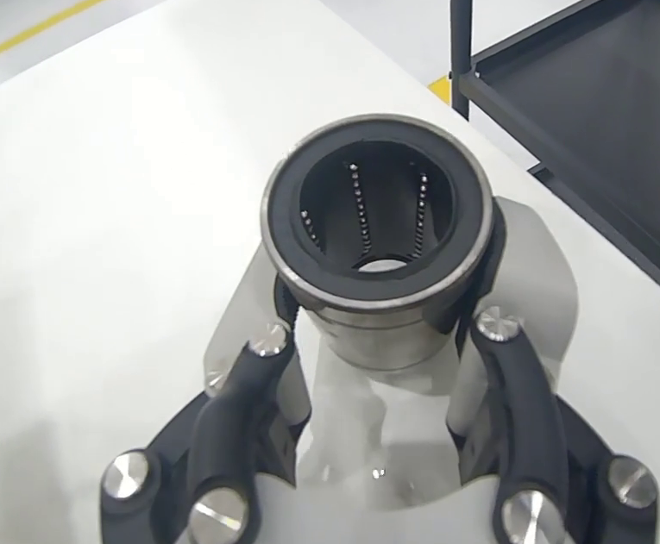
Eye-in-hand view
Tell which is farther away: the surface at column 77, row 430 or the surface at column 651, row 366.
the surface at column 77, row 430

depth check: the surface at column 619, row 53 vs the surface at column 371, row 384, which is farther
the surface at column 619, row 53

Estimate the real-world distance between the surface at column 619, row 53 and the surface at column 613, row 414. Give it in inches.
about 20.1 inches

Check if the surface at column 189, row 480 is closer to camera than the surface at column 434, row 369. Write 1 for yes and 0 for no.
1

Quick sanity check: the surface at column 613, row 414 more than 2.8 inches out from the camera? Write 1 for yes and 0 for no.
1

